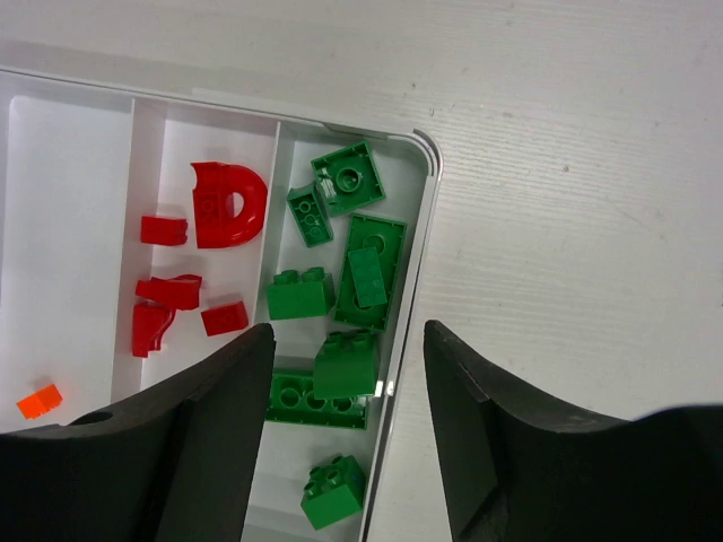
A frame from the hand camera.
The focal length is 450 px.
Question: Is the green lego at pixel (347, 175) too wide for the jaws at an opening of 8 cm?
A: Yes B: No
Answer: B: No

Question: Is the green lego at pixel (347, 175) down or up from the small green square brick at pixel (367, 277) as it appears in the image?
A: up B: down
Answer: A: up

Question: Is the small green square brick at pixel (367, 277) less than 4 cm wide from edge to edge?
A: No B: Yes
Answer: B: Yes

